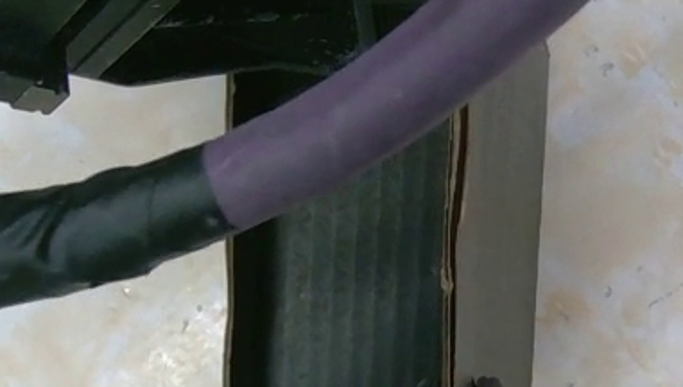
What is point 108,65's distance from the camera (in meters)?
0.162

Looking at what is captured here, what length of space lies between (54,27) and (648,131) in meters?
0.162

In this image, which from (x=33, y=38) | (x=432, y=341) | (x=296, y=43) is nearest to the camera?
(x=33, y=38)

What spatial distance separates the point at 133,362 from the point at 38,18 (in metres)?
0.127

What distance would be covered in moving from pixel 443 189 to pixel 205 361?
8.7 centimetres

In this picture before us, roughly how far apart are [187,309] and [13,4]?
120mm

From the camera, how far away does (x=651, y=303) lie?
222 millimetres

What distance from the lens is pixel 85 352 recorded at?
0.781 ft

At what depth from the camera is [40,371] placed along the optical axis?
239mm

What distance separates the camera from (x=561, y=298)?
0.225m

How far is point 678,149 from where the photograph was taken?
224 millimetres

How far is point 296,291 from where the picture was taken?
22.5cm

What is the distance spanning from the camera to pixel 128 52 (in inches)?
6.74

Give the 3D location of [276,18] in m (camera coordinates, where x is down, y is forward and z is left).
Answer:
(-0.038, 0.180, 0.013)

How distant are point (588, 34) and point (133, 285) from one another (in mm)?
153

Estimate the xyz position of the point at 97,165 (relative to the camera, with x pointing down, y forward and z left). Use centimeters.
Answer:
(-0.7, 24.1, 6.8)

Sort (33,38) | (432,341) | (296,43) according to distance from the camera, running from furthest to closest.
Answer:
(432,341) → (296,43) → (33,38)

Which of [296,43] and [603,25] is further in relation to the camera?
[603,25]

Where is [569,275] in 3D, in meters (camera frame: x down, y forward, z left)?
(0.024, 0.225, -0.068)

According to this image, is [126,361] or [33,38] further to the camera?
[126,361]

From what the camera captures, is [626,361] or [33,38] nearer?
[33,38]

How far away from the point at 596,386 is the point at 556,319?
24 mm

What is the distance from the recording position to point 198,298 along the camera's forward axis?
9.28 inches
